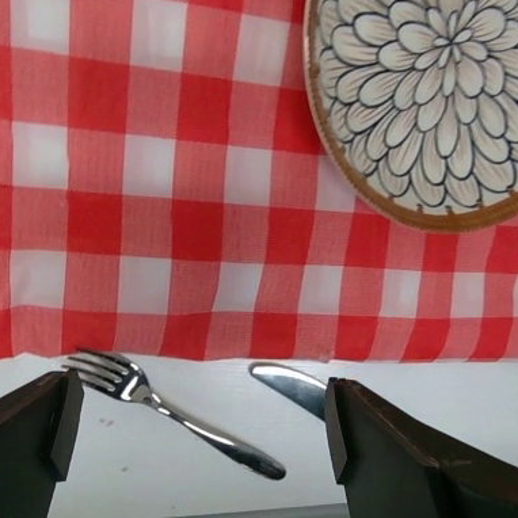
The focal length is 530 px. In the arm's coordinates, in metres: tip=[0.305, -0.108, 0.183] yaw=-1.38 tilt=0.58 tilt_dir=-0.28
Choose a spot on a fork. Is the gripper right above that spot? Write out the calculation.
Fork: at (174, 416)
Spot straight below the gripper: (129, 258)
Gap right in the picture ≈ 0.024 m
Gap up in the picture ≈ -0.112 m
Picture right, in the arm's axes = (cos(yaw), sin(yaw)) = (cos(-1.38), sin(-1.38)) = (0.190, -0.982)
Picture up, in the arm's axes = (-sin(yaw), cos(yaw)) = (0.982, 0.190)
Move = gap right · picture right + gap up · picture up = 0.024 · (0.190, -0.982) + (-0.112) · (0.982, 0.190) = (-0.105, -0.045) m
New position = tip + move = (0.305, -0.108) + (-0.105, -0.045) = (0.200, -0.153) m
Distance to move = √((-0.105)² + (-0.045)²) = 0.114 m
Lined up (within 0.02 m)? 0.114 ≥ 0.02, so no
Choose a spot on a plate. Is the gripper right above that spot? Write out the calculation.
Plate: at (465, 99)
Spot straight below the gripper: (129, 258)
Gap right in the picture ≈ 0.202 m
Gap up in the picture ≈ 0.083 m
Picture right, in the arm's axes = (cos(yaw), sin(yaw)) = (cos(-1.38), sin(-1.38)) = (0.190, -0.982)
Picture up, in the arm's axes = (-sin(yaw), cos(yaw)) = (0.982, 0.190)
Move = gap right · picture right + gap up · picture up = 0.202 · (0.190, -0.982) + 0.083 · (0.982, 0.190) = (0.120, -0.183) m
New position = tip + move = (0.305, -0.108) + (0.120, -0.183) = (0.425, -0.291) m
Distance to move = √(0.120² + (-0.183)²) = 0.219 m
Lined up (within 0.02 m)? 0.219 ≥ 0.02, so no
